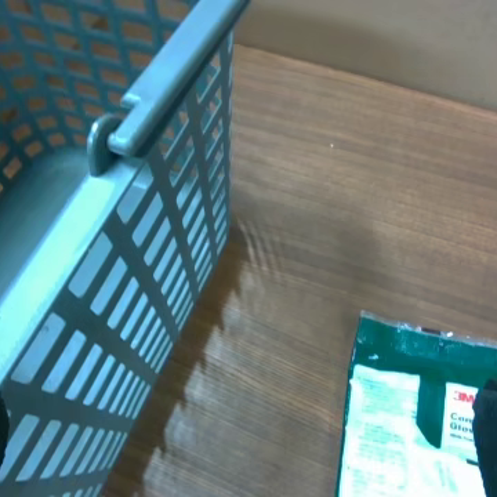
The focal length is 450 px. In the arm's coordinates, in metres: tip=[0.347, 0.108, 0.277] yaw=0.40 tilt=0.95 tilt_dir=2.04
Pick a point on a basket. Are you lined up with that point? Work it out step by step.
Basket: at (14, 228)
Spot straight below the gripper: (274, 468)
Gap right in the picture ≈ -0.252 m
Gap up in the picture ≈ 0.211 m
Picture right, in the arm's axes = (cos(yaw), sin(yaw)) = (cos(0.40), sin(0.40)) = (0.921, 0.389)
Picture up, in the arm's axes = (-sin(yaw), cos(yaw)) = (-0.389, 0.921)
Move = gap right × picture right + gap up × picture up = -0.252 × (0.921, 0.389) + 0.211 × (-0.389, 0.921) = (-0.314, 0.096) m
Goal = tip + move = (0.347, 0.108) + (-0.314, 0.096) = (0.033, 0.204) m
Distance to move = √((-0.314)² + 0.096²) = 0.328 m
Lined up (within 0.02 m)? 0.328 ≥ 0.02, so no
